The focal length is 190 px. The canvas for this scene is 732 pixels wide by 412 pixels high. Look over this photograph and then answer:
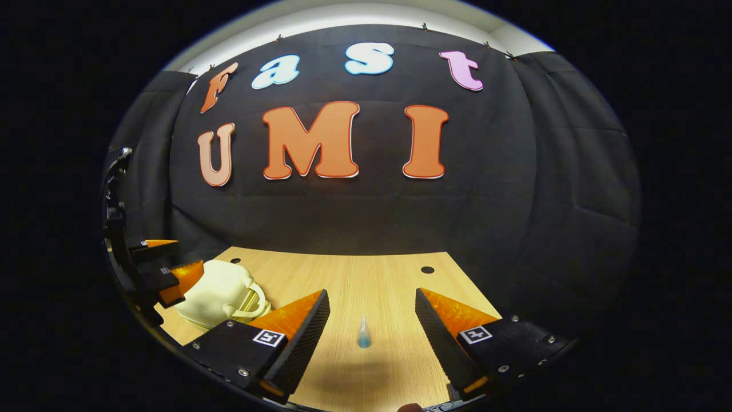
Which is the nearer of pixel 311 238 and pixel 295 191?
pixel 295 191

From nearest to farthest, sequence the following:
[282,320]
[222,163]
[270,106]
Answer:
1. [282,320]
2. [270,106]
3. [222,163]

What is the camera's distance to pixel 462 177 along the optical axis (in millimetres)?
631

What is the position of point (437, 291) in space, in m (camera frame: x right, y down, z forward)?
(0.220, 0.282, 0.492)

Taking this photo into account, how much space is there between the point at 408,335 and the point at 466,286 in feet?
0.933

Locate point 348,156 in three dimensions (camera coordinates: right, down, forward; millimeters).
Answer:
(-63, -212, 596)

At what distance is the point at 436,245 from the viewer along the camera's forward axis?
2.438ft

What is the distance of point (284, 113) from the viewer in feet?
1.706

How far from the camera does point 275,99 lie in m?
0.499

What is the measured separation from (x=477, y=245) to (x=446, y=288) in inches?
14.49

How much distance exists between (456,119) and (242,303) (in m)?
0.924

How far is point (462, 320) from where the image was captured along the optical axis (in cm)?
8.4

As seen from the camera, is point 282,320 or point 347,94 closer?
point 282,320

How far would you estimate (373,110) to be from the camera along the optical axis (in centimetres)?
53.9

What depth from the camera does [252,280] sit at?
38.0cm

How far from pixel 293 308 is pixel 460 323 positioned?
113mm

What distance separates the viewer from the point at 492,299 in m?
0.698

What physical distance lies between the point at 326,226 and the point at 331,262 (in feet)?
0.538

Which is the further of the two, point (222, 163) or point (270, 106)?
point (222, 163)

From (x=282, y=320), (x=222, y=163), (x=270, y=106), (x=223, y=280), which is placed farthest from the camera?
(x=222, y=163)

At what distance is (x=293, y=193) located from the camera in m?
0.641

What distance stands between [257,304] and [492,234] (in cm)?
95.9

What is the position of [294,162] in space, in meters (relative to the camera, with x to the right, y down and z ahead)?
(-0.258, -0.198, 0.594)
